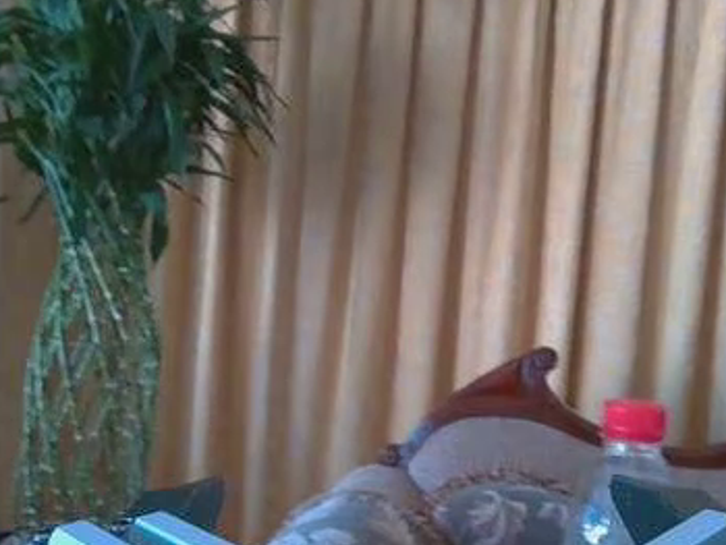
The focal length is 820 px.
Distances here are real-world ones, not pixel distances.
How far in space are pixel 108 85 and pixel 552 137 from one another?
3.990ft

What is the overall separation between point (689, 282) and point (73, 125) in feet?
5.324

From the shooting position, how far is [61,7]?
1.778 m

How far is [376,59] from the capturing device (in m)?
2.448

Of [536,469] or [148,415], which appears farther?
[148,415]

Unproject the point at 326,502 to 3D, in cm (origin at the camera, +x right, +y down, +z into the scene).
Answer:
(-6.9, 44.3, 155.4)

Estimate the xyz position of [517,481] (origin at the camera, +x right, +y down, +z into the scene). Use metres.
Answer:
(0.303, 0.410, 1.577)

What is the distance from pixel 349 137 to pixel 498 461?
45.42 inches

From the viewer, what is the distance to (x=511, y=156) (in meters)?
2.354

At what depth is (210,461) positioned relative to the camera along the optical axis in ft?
8.265

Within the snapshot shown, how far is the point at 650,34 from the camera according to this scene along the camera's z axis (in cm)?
224.7

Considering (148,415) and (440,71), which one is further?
(440,71)

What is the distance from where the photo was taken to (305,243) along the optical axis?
2.504 meters

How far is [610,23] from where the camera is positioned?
2.291m

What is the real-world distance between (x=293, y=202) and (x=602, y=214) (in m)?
0.912

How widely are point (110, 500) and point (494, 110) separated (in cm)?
147.5

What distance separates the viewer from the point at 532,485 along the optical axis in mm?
1567

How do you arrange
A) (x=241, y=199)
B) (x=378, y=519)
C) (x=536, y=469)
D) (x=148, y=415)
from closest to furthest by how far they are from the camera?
(x=378, y=519)
(x=536, y=469)
(x=148, y=415)
(x=241, y=199)

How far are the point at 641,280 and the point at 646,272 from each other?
0.091 feet

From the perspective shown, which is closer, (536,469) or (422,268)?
(536,469)

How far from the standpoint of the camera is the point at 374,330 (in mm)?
2471

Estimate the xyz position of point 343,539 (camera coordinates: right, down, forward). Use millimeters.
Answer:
(-33, 453, 1364)

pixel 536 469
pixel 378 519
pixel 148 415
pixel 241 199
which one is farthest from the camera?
pixel 241 199
